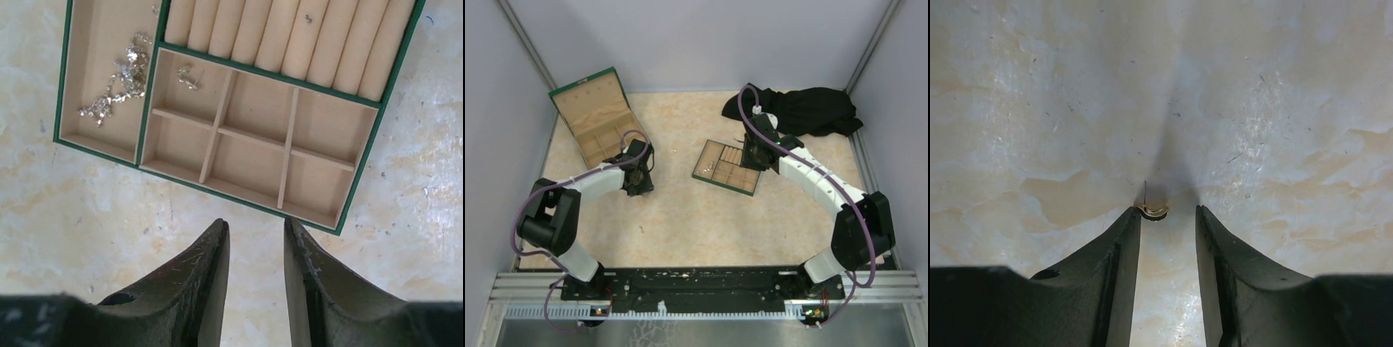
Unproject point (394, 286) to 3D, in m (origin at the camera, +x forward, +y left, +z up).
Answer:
(0.264, -0.120, -0.083)

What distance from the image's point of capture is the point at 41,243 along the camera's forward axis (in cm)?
34.4

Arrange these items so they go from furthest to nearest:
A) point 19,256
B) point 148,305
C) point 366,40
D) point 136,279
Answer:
point 19,256
point 136,279
point 366,40
point 148,305

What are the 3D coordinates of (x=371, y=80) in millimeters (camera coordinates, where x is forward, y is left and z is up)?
(215, -83, 55)

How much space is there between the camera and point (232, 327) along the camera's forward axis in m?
0.313

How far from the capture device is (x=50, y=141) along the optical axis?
12.32 inches

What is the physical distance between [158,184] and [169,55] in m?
0.098

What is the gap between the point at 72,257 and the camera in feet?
1.112

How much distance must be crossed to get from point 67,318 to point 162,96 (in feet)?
0.787

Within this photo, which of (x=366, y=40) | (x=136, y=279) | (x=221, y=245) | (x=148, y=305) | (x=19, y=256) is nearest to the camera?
(x=148, y=305)

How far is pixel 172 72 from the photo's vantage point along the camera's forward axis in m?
0.261

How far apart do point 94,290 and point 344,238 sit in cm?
22.3

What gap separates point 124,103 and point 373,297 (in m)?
0.246

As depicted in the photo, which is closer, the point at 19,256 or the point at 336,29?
the point at 336,29

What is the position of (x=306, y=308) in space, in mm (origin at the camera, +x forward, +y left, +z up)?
(81, -17, -30)

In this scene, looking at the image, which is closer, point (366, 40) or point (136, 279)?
point (366, 40)

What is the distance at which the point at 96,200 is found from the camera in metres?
0.316

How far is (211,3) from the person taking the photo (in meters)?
0.231

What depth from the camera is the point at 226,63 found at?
0.766 ft

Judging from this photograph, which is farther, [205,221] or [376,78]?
[205,221]

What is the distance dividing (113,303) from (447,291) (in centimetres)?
26.3

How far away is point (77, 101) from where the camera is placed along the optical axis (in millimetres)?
286
